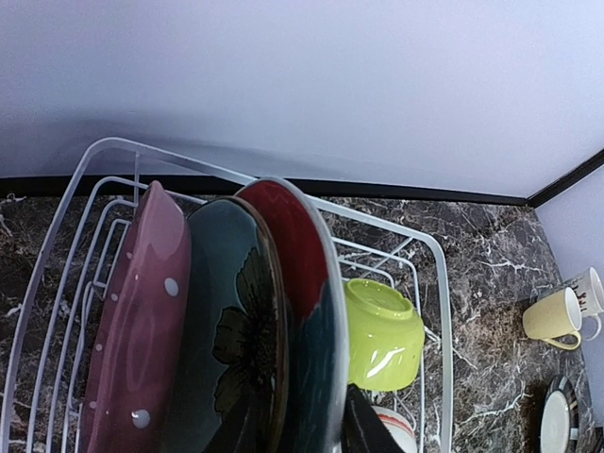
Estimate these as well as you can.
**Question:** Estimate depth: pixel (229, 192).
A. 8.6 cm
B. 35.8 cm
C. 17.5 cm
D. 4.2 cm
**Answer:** B

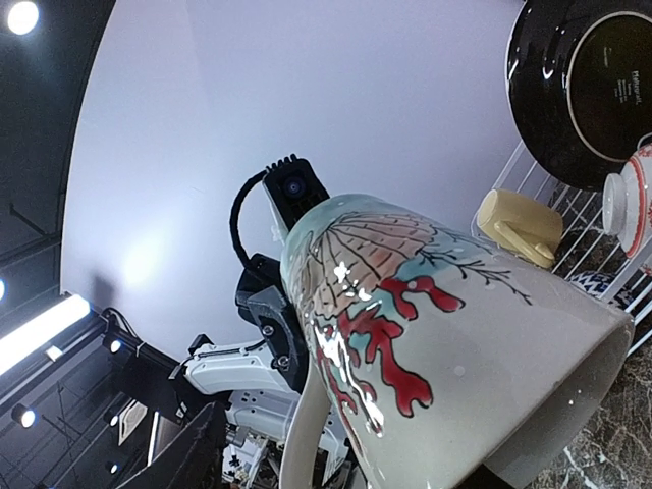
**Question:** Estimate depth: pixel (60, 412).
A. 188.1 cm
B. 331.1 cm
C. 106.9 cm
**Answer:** B

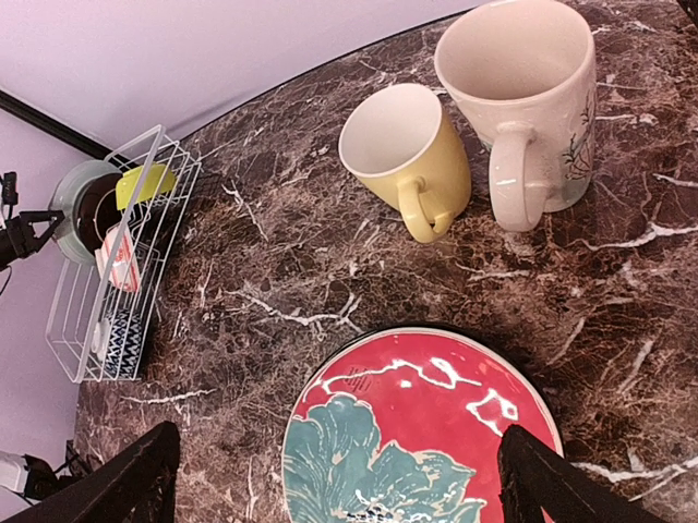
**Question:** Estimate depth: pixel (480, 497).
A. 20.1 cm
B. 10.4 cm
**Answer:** A

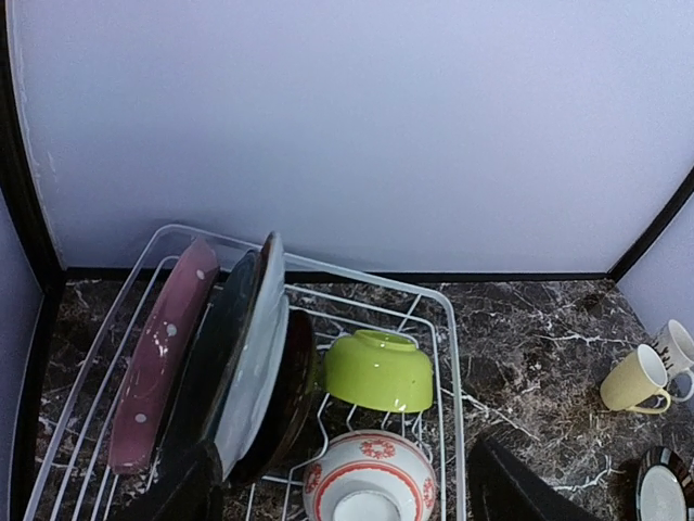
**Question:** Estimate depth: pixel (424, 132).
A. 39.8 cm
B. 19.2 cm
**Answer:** A

